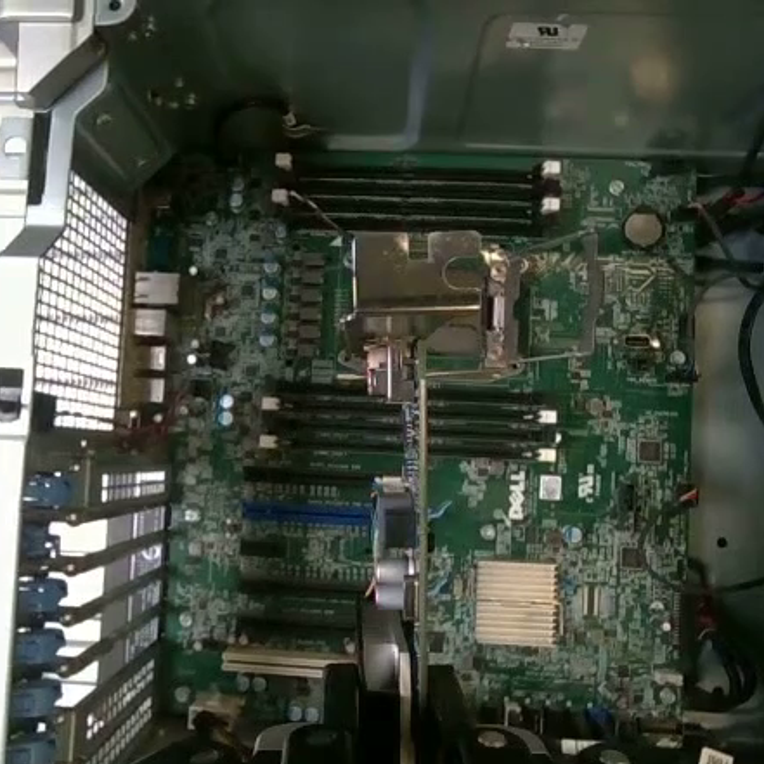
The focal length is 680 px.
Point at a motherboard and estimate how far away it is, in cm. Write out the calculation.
Location: (558, 454)
Edges: (170, 439), (688, 439)
Apparent size = 688 - 170 = 518 px
Physical size: about 28.6 cm
Distance from the camera = focal length * physical size / apparent size = 680 * 28.6 / 518 = 37.5 cm
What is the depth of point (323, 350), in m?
0.383
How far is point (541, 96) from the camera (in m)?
0.324
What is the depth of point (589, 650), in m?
0.365
